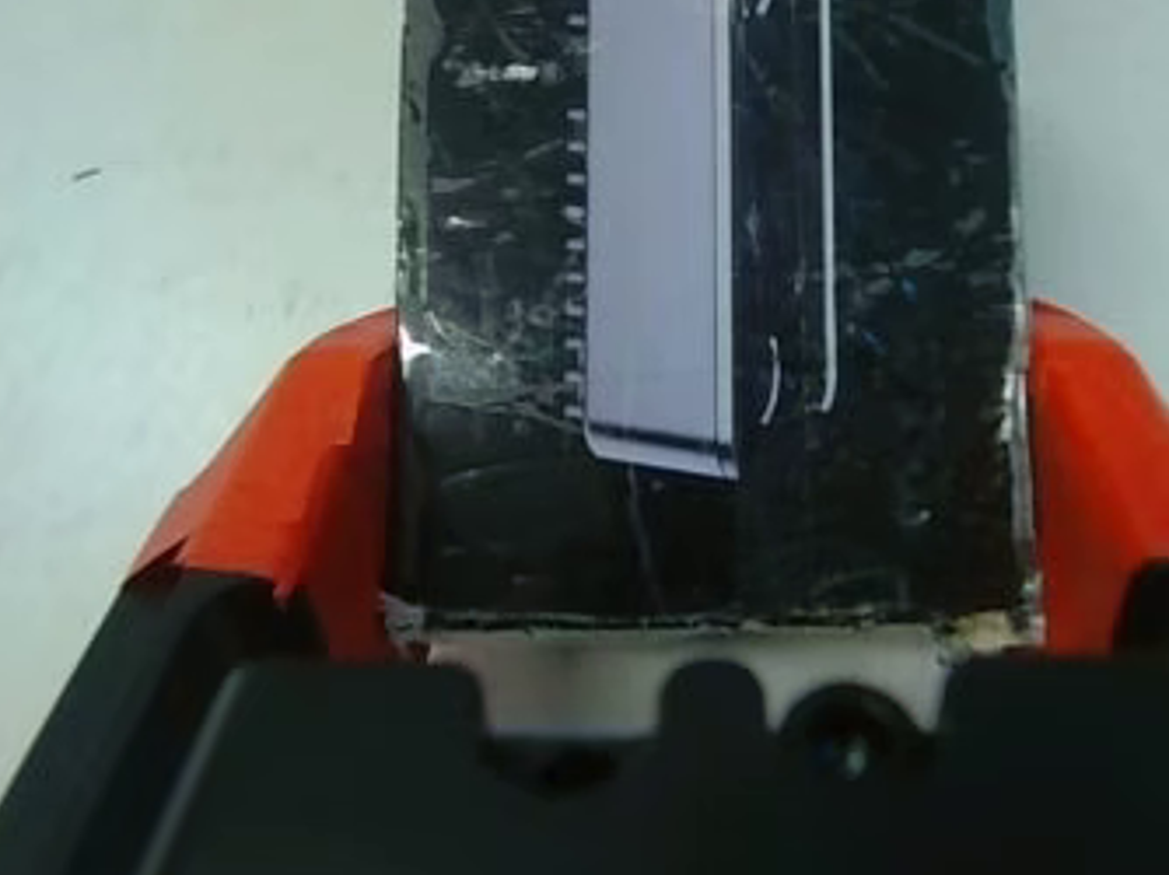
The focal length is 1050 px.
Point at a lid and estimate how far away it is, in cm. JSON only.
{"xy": [705, 75], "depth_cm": 10.6}
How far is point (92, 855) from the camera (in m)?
0.063
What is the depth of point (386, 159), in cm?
14.6
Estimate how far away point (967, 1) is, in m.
0.107
